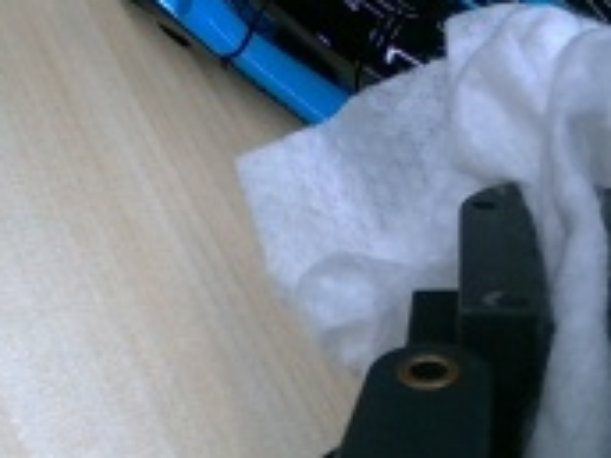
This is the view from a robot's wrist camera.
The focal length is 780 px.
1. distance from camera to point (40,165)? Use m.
About 0.156 m
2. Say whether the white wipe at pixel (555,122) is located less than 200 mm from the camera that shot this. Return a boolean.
True
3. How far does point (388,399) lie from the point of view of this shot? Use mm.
About 66 mm
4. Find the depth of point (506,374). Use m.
About 0.074 m
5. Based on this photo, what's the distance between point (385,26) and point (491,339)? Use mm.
About 83 mm
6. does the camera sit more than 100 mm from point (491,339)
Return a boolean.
False
